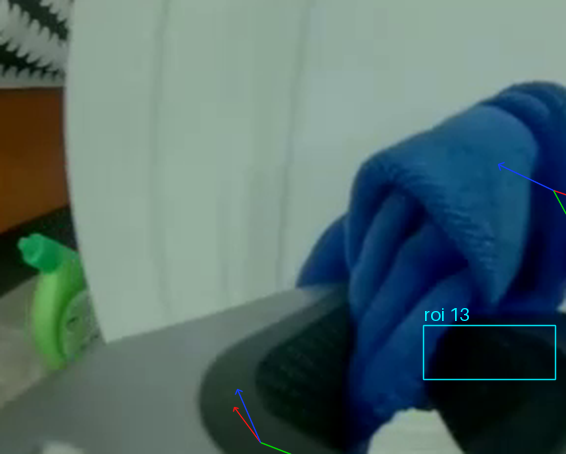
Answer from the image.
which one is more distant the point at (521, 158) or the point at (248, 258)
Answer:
The point at (248, 258)
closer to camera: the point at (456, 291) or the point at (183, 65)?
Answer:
The point at (456, 291)
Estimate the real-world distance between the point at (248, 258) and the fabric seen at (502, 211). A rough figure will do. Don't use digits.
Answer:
Ninety-six millimetres
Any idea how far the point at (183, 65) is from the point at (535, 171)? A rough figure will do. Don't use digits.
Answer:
One hundred twenty-two millimetres
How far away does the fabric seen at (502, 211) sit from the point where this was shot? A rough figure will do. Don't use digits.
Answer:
Sixty-six millimetres
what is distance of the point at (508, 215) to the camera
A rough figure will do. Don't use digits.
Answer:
Sixty-six millimetres
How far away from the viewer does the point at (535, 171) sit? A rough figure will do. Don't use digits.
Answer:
Sixty-four millimetres
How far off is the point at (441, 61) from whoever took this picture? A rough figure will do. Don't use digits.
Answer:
Seventy-five millimetres
